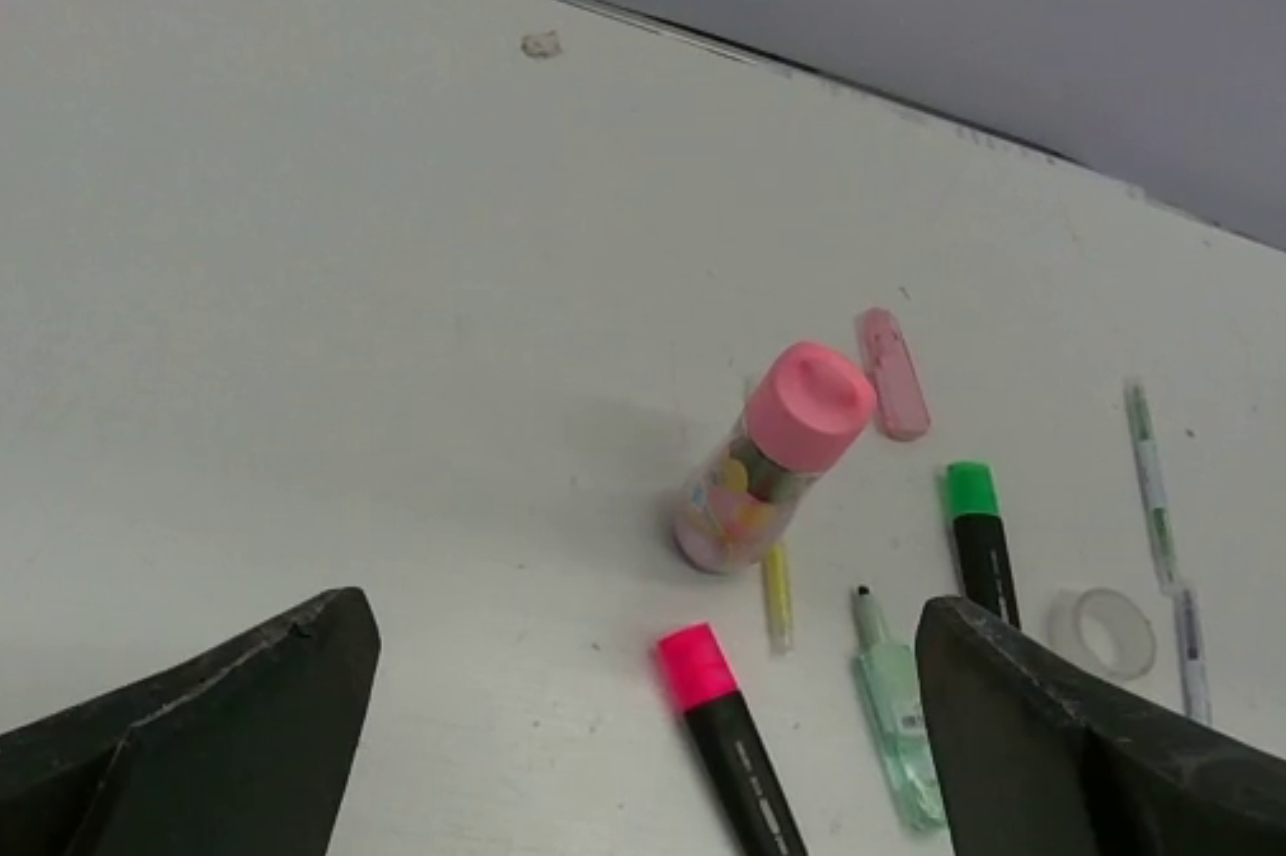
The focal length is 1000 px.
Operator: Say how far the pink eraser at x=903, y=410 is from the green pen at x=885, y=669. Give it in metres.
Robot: roughly 0.154 metres
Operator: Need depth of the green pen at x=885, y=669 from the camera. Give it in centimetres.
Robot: roughly 45.3 centimetres
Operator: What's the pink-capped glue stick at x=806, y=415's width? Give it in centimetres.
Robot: roughly 3.7 centimetres
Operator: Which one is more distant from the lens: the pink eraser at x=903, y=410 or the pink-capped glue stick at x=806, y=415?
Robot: the pink eraser
